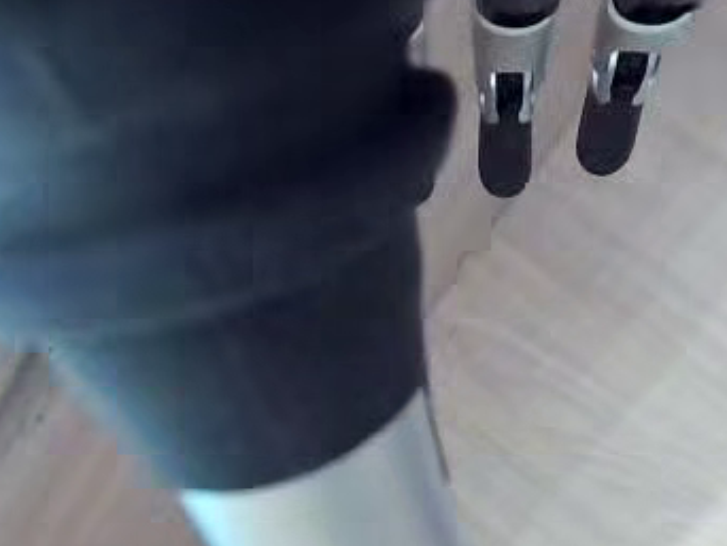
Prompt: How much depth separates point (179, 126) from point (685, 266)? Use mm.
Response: The gap is 329 millimeters.

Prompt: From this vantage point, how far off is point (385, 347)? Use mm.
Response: Approximately 61 millimeters.

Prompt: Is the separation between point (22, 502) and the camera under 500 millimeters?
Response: yep

